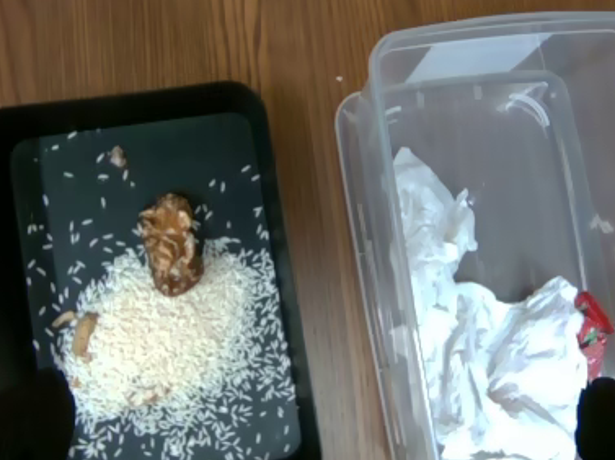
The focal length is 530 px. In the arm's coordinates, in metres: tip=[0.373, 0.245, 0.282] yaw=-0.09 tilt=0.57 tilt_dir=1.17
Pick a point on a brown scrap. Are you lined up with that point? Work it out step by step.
Brown scrap: at (172, 243)
Where the gripper would land: (250, 291)
Gap right in the picture: about -0.054 m
Gap up in the picture: about 0.033 m
Picture right, in the arm's axes = (cos(yaw), sin(yaw)) = (cos(-0.09), sin(-0.09)) = (0.996, -0.090)
Picture up, in the arm's axes = (-sin(yaw), cos(yaw)) = (0.090, 0.996)
Move = gap right * picture right + gap up * picture up = -0.054 * (0.996, -0.090) + 0.033 * (0.090, 0.996) = (-0.051, 0.038) m
Target = tip + move = (0.373, 0.245) + (-0.051, 0.038) = (0.322, 0.283) m
Length of the move = sqrt((-0.051)^2 + 0.038^2) = 0.064 m
Lined up (within 0.02 m)? 0.064 >= 0.02, so no
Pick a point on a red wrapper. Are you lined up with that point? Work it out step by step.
Red wrapper: at (589, 323)
Where the gripper would land: (250, 291)
Gap right in the picture: about 0.228 m
Gap up in the picture: about -0.020 m
Picture right, in the arm's axes = (cos(yaw), sin(yaw)) = (cos(-0.09), sin(-0.09)) = (0.996, -0.090)
Picture up, in the arm's axes = (-sin(yaw), cos(yaw)) = (0.090, 0.996)
Move = gap right * picture right + gap up * picture up = 0.228 * (0.996, -0.090) + (-0.020) * (0.090, 0.996) = (0.225, -0.040) m
Target = tip + move = (0.373, 0.245) + (0.225, -0.040) = (0.598, 0.205) m
Length of the move = sqrt(0.225^2 + (-0.040)^2) = 0.229 m
Lined up (within 0.02 m)? 0.229 >= 0.02, so no
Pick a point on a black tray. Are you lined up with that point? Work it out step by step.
Black tray: at (2, 162)
Where the gripper would land: (250, 291)
Gap right in the picture: about -0.167 m
Gap up in the picture: about 0.086 m
Picture right, in the arm's axes = (cos(yaw), sin(yaw)) = (cos(-0.09), sin(-0.09)) = (0.996, -0.090)
Picture up, in the arm's axes = (-sin(yaw), cos(yaw)) = (0.090, 0.996)
Move = gap right * picture right + gap up * picture up = -0.167 * (0.996, -0.090) + 0.086 * (0.090, 0.996) = (-0.159, 0.101) m
Target = tip + move = (0.373, 0.245) + (-0.159, 0.101) = (0.214, 0.346) m
Length of the move = sqrt((-0.159)^2 + 0.101^2) = 0.188 m
Lined up (within 0.02 m)? 0.188 >= 0.02, so no
